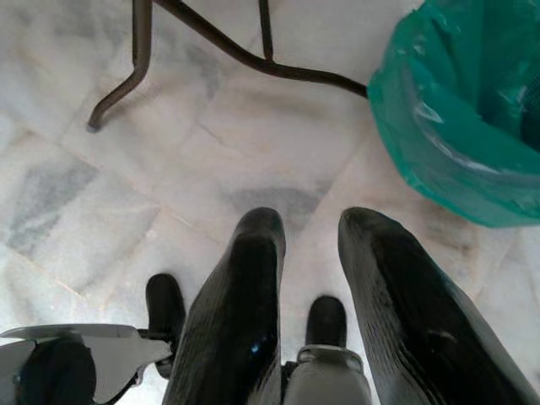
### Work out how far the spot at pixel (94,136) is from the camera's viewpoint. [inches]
30.8

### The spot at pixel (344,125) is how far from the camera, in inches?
27.2

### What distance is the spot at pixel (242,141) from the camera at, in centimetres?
71.7

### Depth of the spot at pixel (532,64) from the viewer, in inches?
18.3

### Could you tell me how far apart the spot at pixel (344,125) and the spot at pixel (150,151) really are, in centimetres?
41.9

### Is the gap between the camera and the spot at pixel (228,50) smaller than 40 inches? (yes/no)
Yes.

